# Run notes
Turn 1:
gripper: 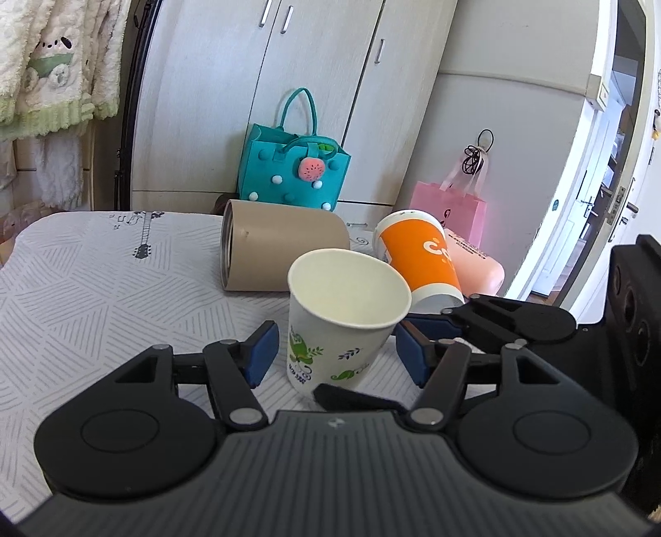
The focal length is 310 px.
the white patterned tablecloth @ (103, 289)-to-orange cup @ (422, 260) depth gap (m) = 0.076
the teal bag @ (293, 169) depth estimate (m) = 0.784
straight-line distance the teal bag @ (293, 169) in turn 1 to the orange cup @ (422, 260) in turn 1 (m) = 0.591
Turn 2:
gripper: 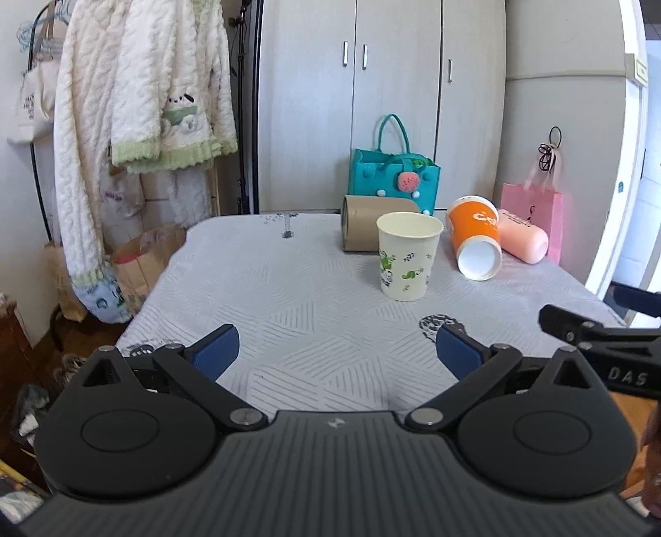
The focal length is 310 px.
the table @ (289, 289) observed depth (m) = 0.326
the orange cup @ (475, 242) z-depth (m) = 0.343
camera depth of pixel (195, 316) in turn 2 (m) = 0.269
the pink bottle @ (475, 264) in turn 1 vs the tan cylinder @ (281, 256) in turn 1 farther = pink bottle
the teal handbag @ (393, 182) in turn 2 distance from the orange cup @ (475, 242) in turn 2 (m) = 0.631
